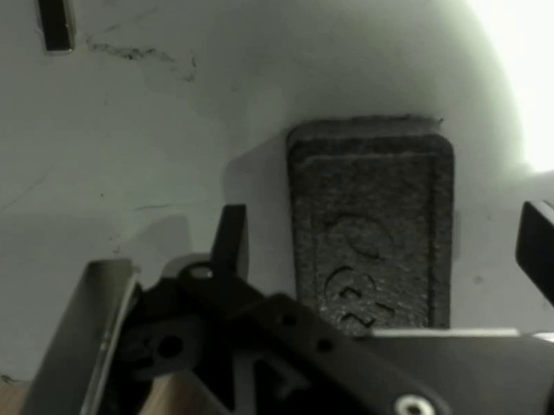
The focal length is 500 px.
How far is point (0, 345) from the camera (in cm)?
21.7
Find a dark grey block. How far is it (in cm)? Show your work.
Pixel: (370, 164)
Opposite edges: (292, 226), (451, 226)
Apparent size = 451 - 292 = 159 px
Physical size ≈ 4.6 cm
Depth = focal length · physical size / apparent size = 500 · 4.6 / 159 = 14.5 cm
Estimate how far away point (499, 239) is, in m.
0.181
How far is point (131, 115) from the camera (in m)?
0.185
